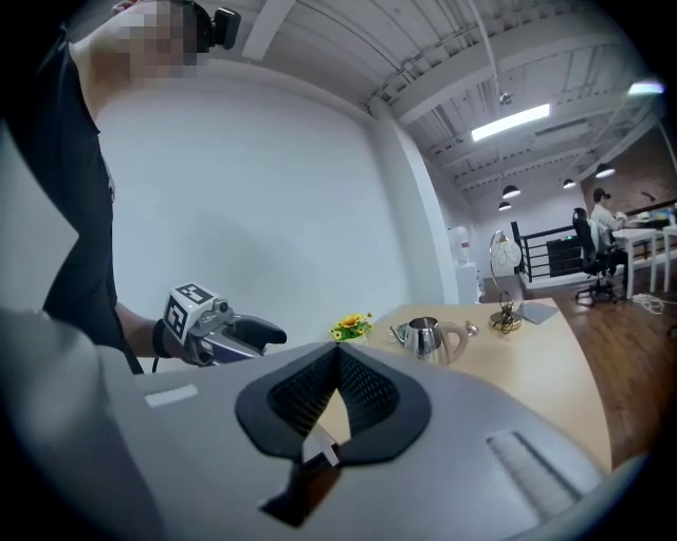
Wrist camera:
* **point (285, 123) z distance from camera:** 796 mm
* **depth to point (330, 166):** 974 mm
* **point (362, 131) to point (367, 335) depth separation:** 474 mm
* **dist point (362, 131) to point (385, 260):** 1332 mm
* **point-to-point distance point (367, 335)–point (285, 123):** 1413 mm
* **point (381, 224) depth from viewpoint:** 1217 mm
